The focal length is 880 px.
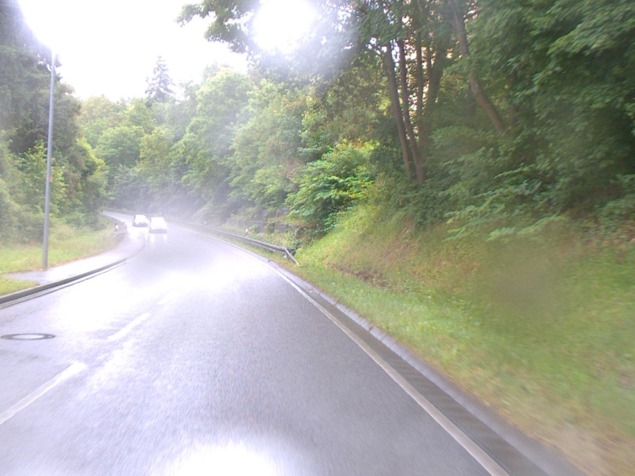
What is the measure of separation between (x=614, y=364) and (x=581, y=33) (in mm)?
7939

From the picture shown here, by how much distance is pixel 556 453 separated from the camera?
20.4 feet

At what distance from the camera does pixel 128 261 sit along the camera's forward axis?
1530 inches

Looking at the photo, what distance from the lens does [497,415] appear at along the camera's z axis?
7.53 m

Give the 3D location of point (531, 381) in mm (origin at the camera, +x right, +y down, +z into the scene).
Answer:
(1995, 1278, 8356)

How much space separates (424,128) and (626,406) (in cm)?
2369

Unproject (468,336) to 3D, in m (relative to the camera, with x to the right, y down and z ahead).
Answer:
(1.89, 1.18, 11.14)

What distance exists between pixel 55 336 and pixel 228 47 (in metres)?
21.5

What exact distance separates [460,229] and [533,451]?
17236mm

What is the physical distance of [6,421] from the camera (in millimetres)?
6961

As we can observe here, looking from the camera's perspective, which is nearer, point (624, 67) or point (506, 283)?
point (624, 67)

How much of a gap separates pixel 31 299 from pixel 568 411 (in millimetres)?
14061

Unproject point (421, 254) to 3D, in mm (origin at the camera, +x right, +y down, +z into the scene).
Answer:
(3071, 449, 26203)

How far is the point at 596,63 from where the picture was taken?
54.3 feet

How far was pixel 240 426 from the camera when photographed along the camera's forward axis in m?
6.96

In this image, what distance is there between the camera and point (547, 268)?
17.6m

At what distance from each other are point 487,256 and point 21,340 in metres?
13.0

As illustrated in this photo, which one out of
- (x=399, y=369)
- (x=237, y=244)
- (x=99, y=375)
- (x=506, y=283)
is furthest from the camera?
(x=237, y=244)

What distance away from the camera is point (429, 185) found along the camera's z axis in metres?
29.7

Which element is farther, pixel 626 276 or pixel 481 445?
pixel 626 276

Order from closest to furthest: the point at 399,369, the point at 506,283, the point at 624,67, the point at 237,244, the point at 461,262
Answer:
1. the point at 399,369
2. the point at 624,67
3. the point at 506,283
4. the point at 461,262
5. the point at 237,244

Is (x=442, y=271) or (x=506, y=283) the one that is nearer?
(x=506, y=283)

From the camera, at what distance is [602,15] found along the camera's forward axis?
598 inches
